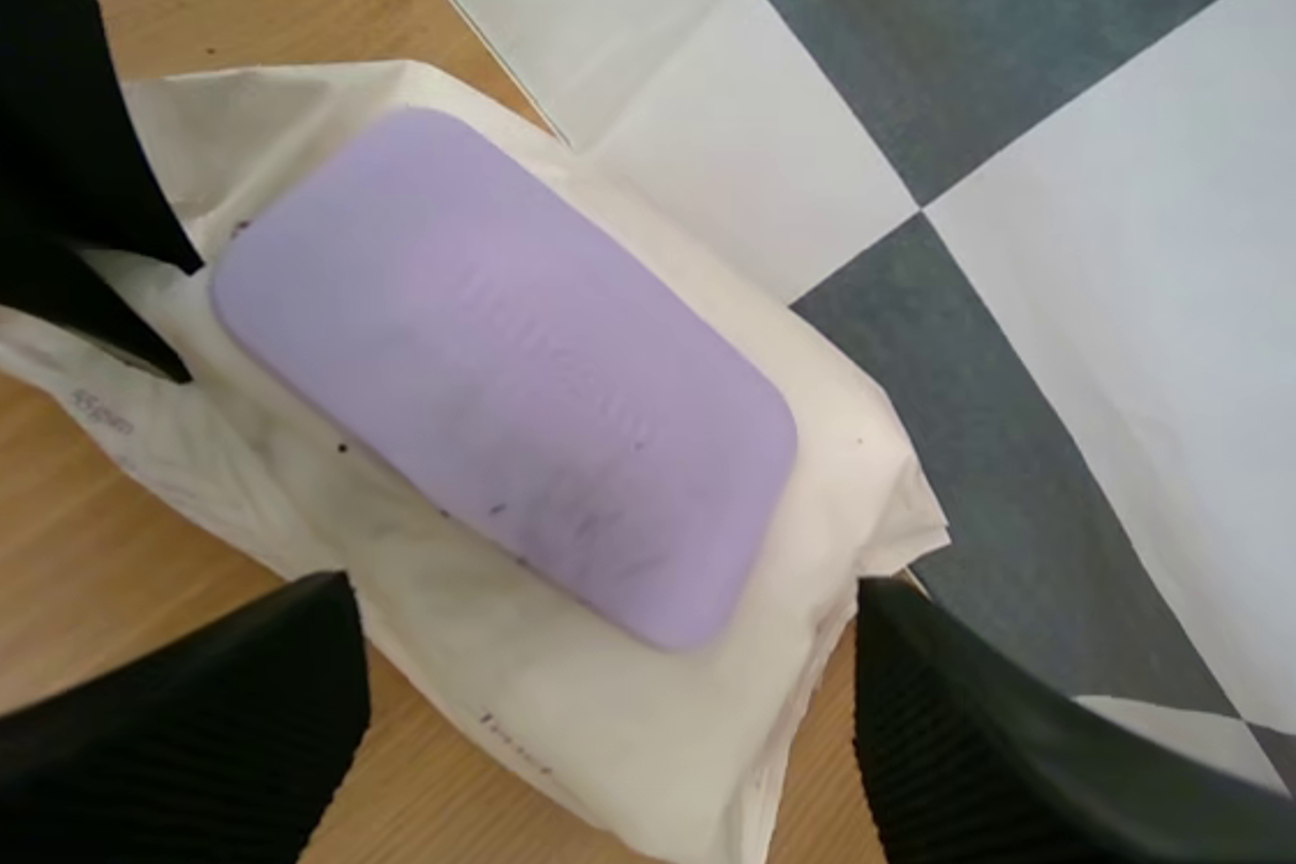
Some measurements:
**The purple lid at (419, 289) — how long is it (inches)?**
4.5

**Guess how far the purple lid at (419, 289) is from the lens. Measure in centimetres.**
16.2

